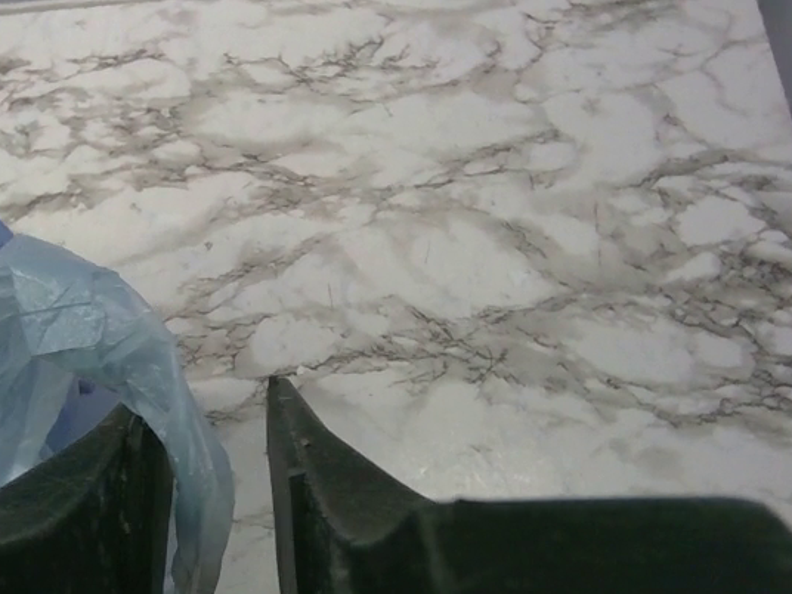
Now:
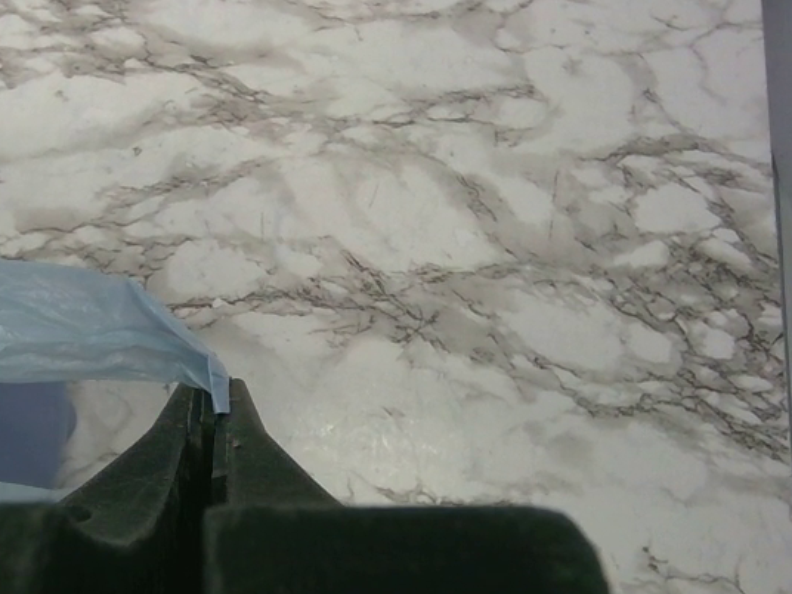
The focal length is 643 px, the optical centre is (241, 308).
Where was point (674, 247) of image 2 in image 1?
[724, 255]
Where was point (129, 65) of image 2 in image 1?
[189, 172]
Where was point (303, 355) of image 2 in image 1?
[387, 406]
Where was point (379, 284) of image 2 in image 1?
[446, 332]
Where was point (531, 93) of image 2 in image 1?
[556, 137]
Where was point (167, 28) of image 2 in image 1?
[218, 135]
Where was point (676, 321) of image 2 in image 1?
[740, 325]
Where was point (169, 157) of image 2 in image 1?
[237, 246]
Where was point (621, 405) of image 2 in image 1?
[702, 413]
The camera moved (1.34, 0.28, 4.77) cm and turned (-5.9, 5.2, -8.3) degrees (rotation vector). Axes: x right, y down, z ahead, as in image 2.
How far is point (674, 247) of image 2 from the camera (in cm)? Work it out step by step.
Match in image 1: (724, 255)
Lens distortion: small
Corrected for the turn = (724, 255) rotated by (5.9, -5.2, 8.3) degrees = (649, 256)
Shift in x = 649 - 674 = -25 px
Pixels from centre = 649 - 241 = 408 px
Depth = (focal length * move right - pixels from centre * move ahead) / shift = (643 * 1.34 - 408 * 4.77) / (-25) = (861.62 - 1946.16) / (-25) = -1084.54 / (-25) = 43.4 cm
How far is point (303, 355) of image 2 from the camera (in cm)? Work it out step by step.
Match in image 1: (387, 406)
Lens distortion: small
Corrected for the turn = (387, 406) rotated by (5.9, -5.2, 8.3) degrees = (315, 354)
Shift in x = 315 - 303 = 12 px
Pixels from centre = 315 - 241 = 74 px
Depth = (focal length * move right - pixels from centre * move ahead) / shift = (643 * 1.34 - 74 * 4.77) / 12 = (861.62 - 352.98) / 12 = 508.64 / 12 = 42.4 cm
